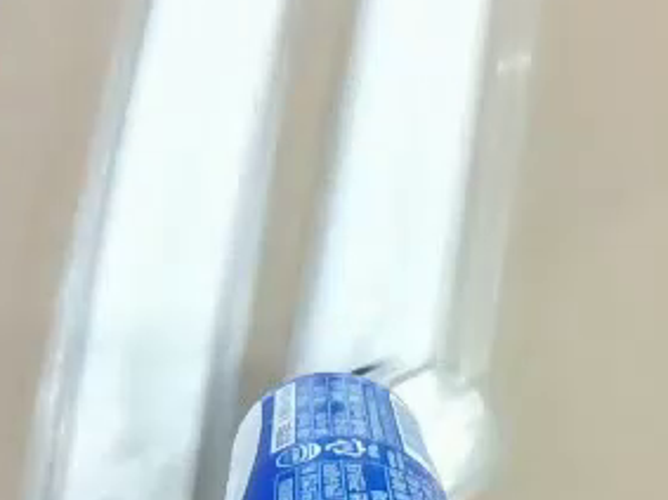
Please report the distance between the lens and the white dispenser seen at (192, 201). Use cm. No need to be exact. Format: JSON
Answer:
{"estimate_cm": 44}
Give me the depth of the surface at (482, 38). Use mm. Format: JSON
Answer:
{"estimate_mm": 488}
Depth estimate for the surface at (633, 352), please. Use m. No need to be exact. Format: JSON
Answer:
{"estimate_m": 0.47}
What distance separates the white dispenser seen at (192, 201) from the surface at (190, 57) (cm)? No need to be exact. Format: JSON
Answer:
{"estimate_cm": 8}
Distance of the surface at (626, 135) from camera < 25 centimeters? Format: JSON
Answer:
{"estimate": false}
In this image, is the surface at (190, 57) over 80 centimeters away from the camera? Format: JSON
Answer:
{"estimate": false}
